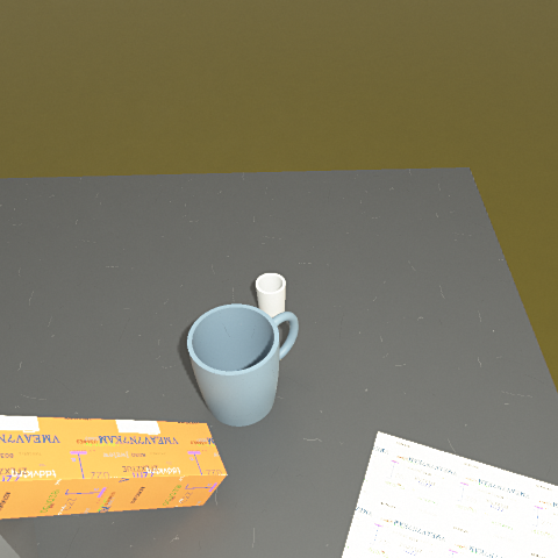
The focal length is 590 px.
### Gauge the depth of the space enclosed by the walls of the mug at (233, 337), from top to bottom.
About 0.097 m.

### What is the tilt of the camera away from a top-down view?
About 45 degrees.

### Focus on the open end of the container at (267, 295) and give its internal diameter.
About 0.030 m.

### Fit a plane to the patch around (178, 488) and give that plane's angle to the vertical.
About 0 degrees.

